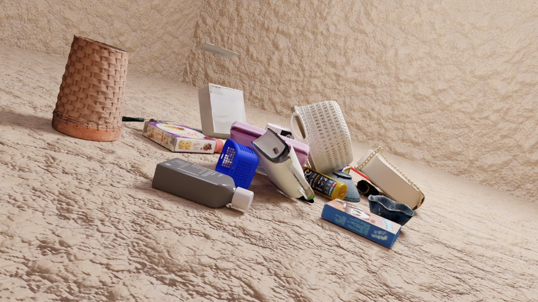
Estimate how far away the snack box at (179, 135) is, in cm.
105.9
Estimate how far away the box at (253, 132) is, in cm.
97.3
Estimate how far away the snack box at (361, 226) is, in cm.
80.7
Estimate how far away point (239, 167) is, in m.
0.807
